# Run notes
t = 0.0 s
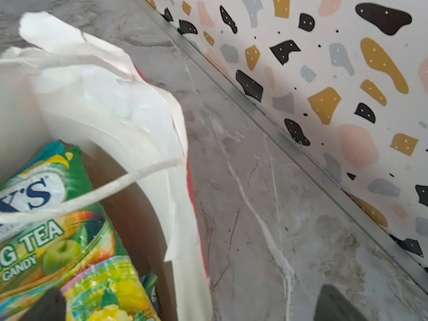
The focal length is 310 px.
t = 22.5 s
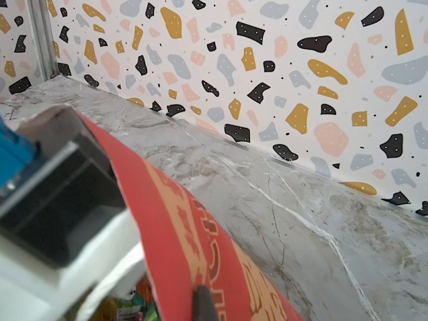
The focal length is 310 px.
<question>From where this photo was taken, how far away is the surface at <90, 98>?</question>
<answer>698 millimetres</answer>
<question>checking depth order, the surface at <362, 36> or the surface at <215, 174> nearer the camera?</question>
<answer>the surface at <362, 36></answer>
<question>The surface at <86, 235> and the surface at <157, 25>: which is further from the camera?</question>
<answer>the surface at <157, 25></answer>
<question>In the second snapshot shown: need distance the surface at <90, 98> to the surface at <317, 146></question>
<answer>496 millimetres</answer>
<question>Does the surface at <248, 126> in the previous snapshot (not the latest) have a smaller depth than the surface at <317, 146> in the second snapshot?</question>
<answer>yes</answer>
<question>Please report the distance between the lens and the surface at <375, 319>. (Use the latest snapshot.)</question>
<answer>398 millimetres</answer>
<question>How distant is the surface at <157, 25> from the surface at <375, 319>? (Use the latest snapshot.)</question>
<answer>558 millimetres</answer>
